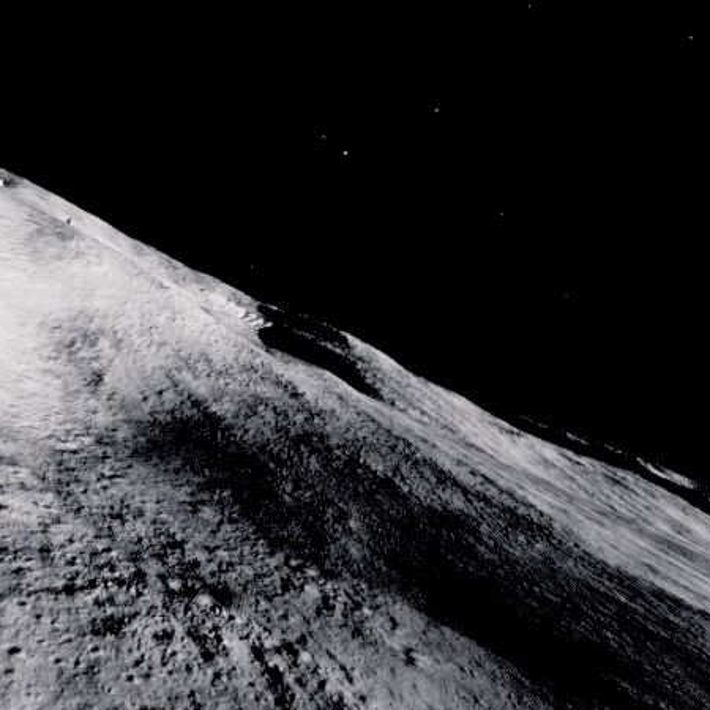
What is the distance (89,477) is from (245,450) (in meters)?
25.8

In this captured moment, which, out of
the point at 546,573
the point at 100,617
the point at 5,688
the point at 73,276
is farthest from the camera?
the point at 73,276

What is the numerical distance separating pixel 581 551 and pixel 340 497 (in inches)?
1368

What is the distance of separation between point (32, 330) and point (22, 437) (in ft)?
93.8

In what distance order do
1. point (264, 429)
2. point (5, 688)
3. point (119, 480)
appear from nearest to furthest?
point (5, 688) → point (119, 480) → point (264, 429)

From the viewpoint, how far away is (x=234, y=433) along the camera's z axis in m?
61.7

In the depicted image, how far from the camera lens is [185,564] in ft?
81.2

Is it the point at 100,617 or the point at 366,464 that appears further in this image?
the point at 366,464

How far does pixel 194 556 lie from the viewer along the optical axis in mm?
26549

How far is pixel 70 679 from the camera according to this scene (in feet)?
37.1

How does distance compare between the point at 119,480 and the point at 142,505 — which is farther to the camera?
the point at 119,480

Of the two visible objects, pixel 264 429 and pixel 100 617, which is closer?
pixel 100 617

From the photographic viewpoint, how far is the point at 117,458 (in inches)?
1607

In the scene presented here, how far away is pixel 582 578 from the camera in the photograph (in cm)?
5463

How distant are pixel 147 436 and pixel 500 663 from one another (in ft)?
121

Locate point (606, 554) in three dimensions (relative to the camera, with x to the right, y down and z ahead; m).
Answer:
(32.97, 26.15, 75.09)

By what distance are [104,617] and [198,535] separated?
15.9 metres

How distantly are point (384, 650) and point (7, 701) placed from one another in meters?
18.2

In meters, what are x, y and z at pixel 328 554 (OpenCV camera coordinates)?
(-2.16, 14.15, 38.07)

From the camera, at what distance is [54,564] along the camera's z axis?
671 inches

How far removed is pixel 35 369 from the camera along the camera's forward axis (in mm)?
48747

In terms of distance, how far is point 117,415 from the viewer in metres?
52.5

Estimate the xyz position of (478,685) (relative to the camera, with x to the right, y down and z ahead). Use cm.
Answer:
(530, 1463, 2514)
